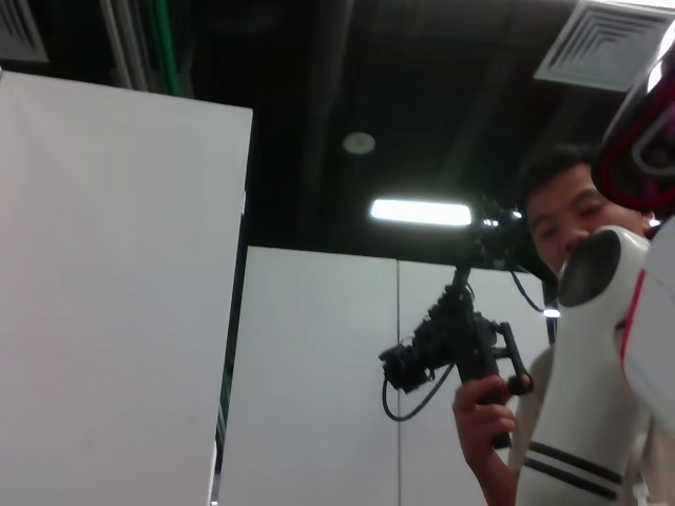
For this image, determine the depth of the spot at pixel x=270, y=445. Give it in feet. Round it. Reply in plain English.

4 feet, roughly.

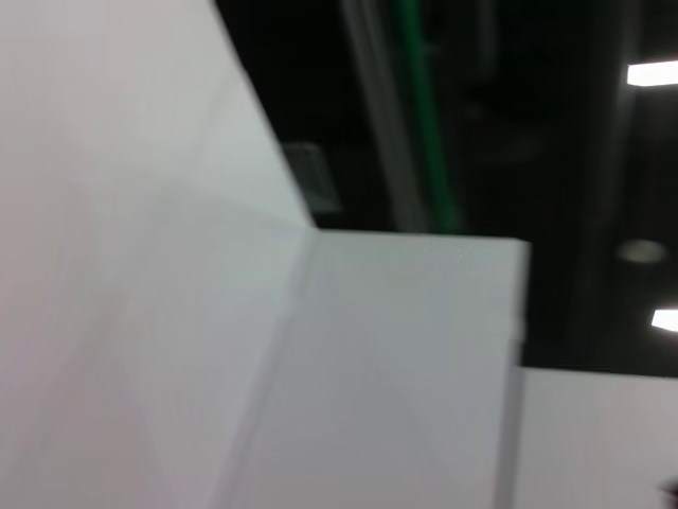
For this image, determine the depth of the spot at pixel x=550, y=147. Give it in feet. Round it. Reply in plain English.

9 feet, roughly.

